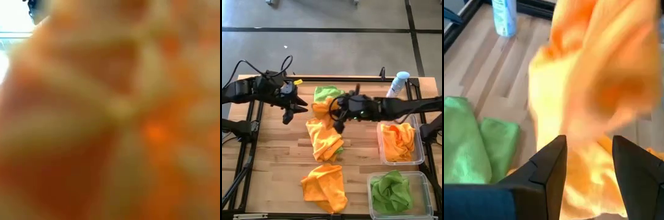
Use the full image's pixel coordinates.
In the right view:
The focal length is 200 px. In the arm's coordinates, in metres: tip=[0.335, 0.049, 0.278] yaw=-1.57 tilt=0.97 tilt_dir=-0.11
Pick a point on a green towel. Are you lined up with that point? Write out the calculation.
Green towel: pixel (449, 146)
Where the gripper would land, going straight down: (553, 216)
Gap right in the image ≈ -0.191 m
Gap up in the image ≈ 0.100 m
Image right, in the arm's axes = (cos(yaw), sin(yaw)) = (cos(-1.57), sin(-1.57)) = (0.001, -1.000)
Image up, in the arm's axes = (-sin(yaw), cos(yaw)) = (1.000, 0.001)
Move = gap right * image right + gap up * image up = -0.191 * (0.001, -1.000) + 0.100 * (1.000, 0.001) = (0.100, 0.191) m
Goal = tip + move = (0.335, 0.049) + (0.100, 0.191) = (0.435, 0.240) m
Length of the move = sqrt(0.100^2 + 0.191^2) = 0.216 m
Lined up (within 0.02 m)? 0.216 >= 0.02, so no
